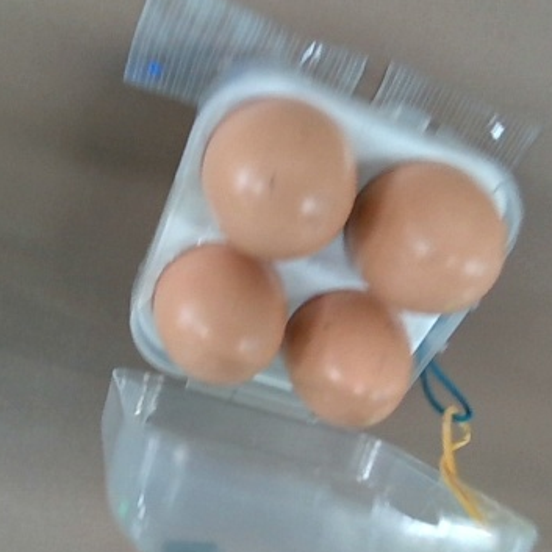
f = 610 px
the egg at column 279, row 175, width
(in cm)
4.1

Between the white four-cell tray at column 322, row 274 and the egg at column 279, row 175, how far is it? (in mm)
45

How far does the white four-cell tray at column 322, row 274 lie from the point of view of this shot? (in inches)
7.5

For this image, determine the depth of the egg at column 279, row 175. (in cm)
15.4

